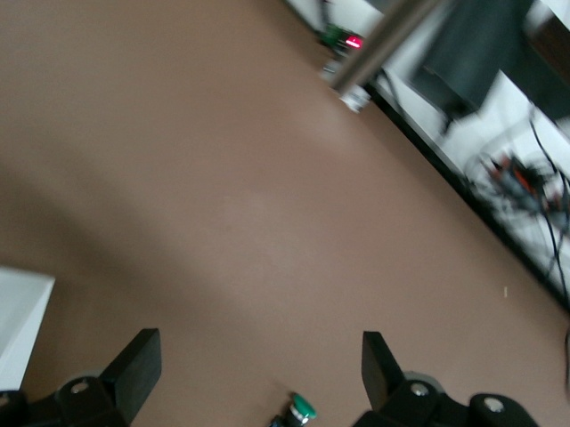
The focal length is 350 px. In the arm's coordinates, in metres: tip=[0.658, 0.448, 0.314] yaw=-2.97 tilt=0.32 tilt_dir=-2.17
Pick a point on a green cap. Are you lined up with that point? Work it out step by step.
Green cap: at (303, 408)
Spot straight below the gripper: (224, 285)
Offset right in the picture: about 0.102 m
Offset up in the picture: about -0.164 m
Picture right, in the arm's axes = (cos(yaw), sin(yaw)) = (cos(-2.97), sin(-2.97)) = (-0.985, -0.171)
Picture up, in the arm's axes = (-sin(yaw), cos(yaw)) = (0.171, -0.985)
Move = offset right * picture right + offset up * picture up = 0.102 * (-0.985, -0.171) + (-0.164) * (0.171, -0.985) = (-0.129, 0.144) m
New position = tip + move = (0.658, 0.448) + (-0.129, 0.144) = (0.529, 0.592) m
Distance to move = sqrt((-0.129)^2 + 0.144^2) = 0.193 m
Lined up (within 0.02 m)? 0.193 >= 0.02, so no
